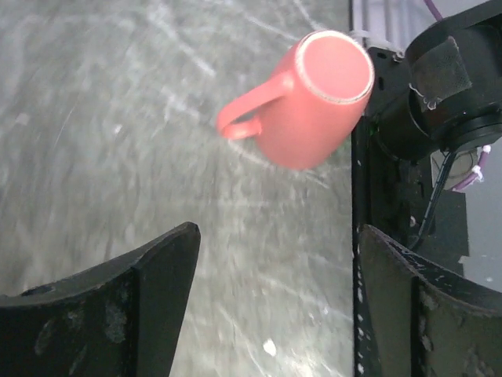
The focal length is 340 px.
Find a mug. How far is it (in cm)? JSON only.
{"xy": [307, 105], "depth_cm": 22.8}
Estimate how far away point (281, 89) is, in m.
0.229
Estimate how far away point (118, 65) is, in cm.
29.3
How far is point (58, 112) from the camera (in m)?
0.270
